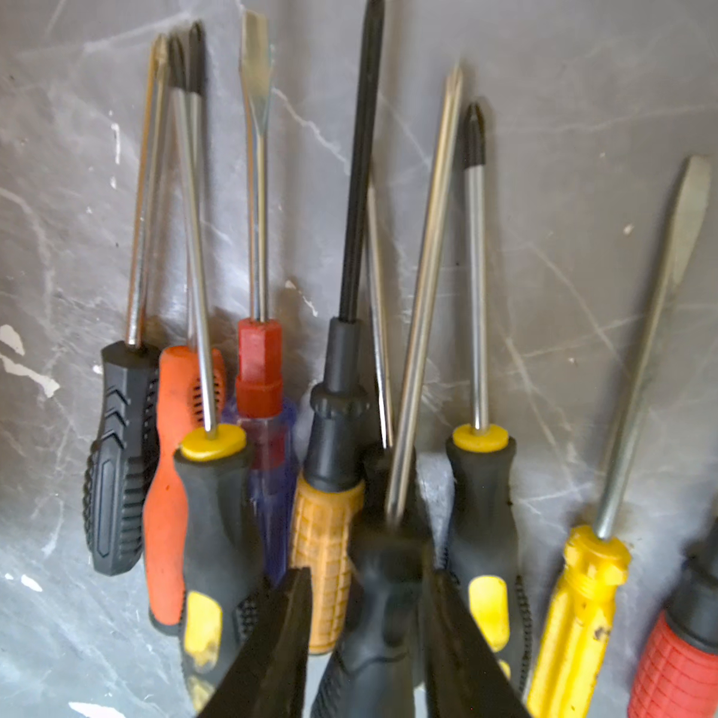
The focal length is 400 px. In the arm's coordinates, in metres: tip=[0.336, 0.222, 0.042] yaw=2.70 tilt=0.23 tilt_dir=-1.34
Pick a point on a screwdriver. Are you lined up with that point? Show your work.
Screwdriver: at (582, 607)
Going straight down, the gripper lands at: (357, 591)
Gap right in the image ≈ 0.060 m
Gap up in the image ≈ -0.018 m
Image right, in the arm's axes = (cos(yaw), sin(yaw)) = (cos(2.70), sin(2.70)) = (-0.904, 0.427)
Image up, in the arm's axes = (-sin(yaw), cos(yaw)) = (-0.427, -0.904)
Move = gap right × image right + gap up × image up = 0.060 × (-0.904, 0.427) + (-0.018) × (-0.427, -0.904) = (-0.047, 0.042) m
New position = tip + move = (0.336, 0.222) + (-0.047, 0.042) = (0.289, 0.264) m
Length of the move = √((-0.047)² + 0.042²) = 0.063 m
Lined up (within 0.02 m)? 0.063 ≥ 0.02, so no
